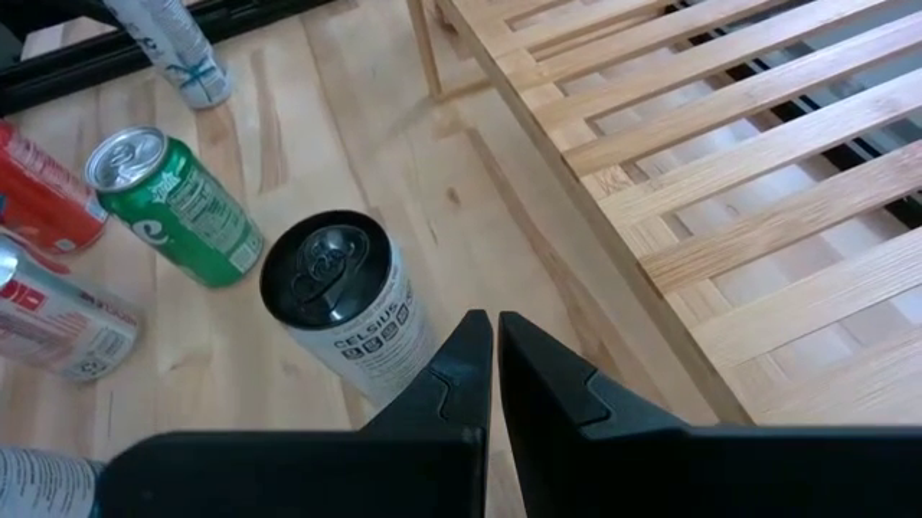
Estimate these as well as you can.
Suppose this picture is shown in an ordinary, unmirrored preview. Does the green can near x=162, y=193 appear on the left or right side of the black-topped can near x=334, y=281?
Left

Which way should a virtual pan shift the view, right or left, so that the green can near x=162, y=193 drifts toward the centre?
Left

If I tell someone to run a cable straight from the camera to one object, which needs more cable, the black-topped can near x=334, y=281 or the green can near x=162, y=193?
The green can

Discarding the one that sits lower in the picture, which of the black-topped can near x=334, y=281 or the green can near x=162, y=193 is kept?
The green can

